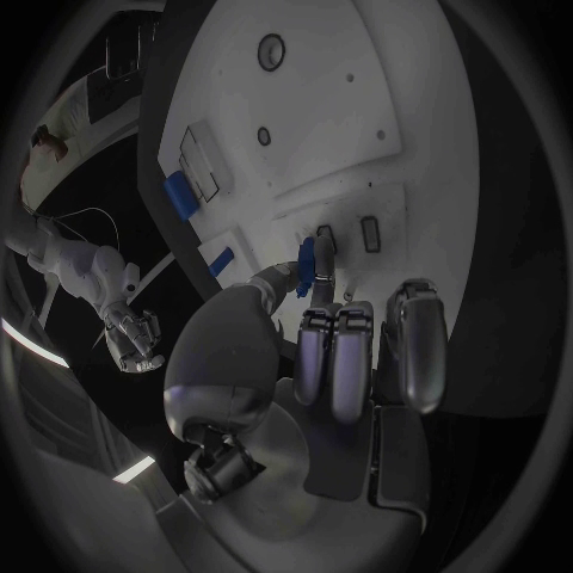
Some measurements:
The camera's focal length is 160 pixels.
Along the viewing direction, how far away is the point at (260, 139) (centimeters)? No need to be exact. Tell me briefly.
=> Approximately 11cm.
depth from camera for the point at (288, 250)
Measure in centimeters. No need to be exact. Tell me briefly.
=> That's 17cm.
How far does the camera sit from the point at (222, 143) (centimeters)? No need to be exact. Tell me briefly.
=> I'd estimate 14cm.
